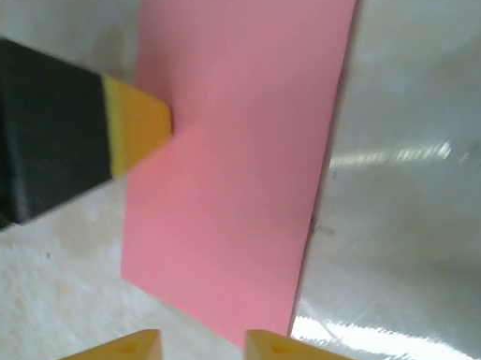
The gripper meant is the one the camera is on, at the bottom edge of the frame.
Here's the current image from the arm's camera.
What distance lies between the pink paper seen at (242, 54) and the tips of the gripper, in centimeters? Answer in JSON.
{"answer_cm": 10.2}
